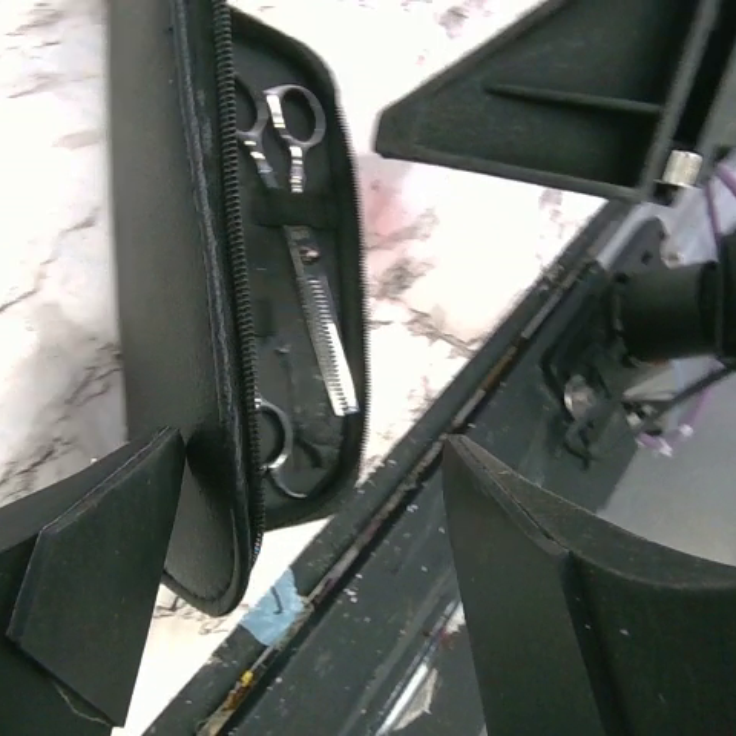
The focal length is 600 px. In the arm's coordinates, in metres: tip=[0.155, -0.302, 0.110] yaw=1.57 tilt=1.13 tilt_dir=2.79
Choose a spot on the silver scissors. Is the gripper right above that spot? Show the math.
Silver scissors: at (269, 106)
Going straight down, the gripper lands at: (162, 454)
Gap right in the image: about 0.035 m
Gap up in the image: about 0.146 m
Image right, in the arm's axes = (cos(yaw), sin(yaw)) = (cos(1.57), sin(1.57)) = (0.001, 1.000)
Image up, in the arm's axes = (-sin(yaw), cos(yaw)) = (-1.000, 0.001)
Move = gap right * image right + gap up * image up = 0.035 * (0.001, 1.000) + 0.146 * (-1.000, 0.001) = (-0.146, 0.035) m
Goal = tip + move = (0.155, -0.302) + (-0.146, 0.035) = (0.009, -0.267) m
Length of the move = sqrt((-0.146)^2 + 0.035^2) = 0.150 m
Lined up (within 0.02 m)? 0.150 >= 0.02, so no
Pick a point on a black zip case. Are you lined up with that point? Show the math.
Black zip case: at (227, 367)
Going straight down, the gripper lands at: (162, 454)
Gap right in the image: about -0.023 m, after correcting for the viewing angle (in raw pixels, the point is right of the landing spot)
Gap up in the image: about 0.018 m
Image right, in the arm's axes = (cos(yaw), sin(yaw)) = (cos(1.57), sin(1.57)) = (0.001, 1.000)
Image up, in the arm's axes = (-sin(yaw), cos(yaw)) = (-1.000, 0.001)
Move = gap right * image right + gap up * image up = -0.023 * (0.001, 1.000) + 0.018 * (-1.000, 0.001) = (-0.018, -0.023) m
Goal = tip + move = (0.155, -0.302) + (-0.018, -0.023) = (0.137, -0.325) m
Length of the move = sqrt((-0.018)^2 + (-0.023)^2) = 0.029 m
Lined up (within 0.02 m)? 0.029 >= 0.02, so no
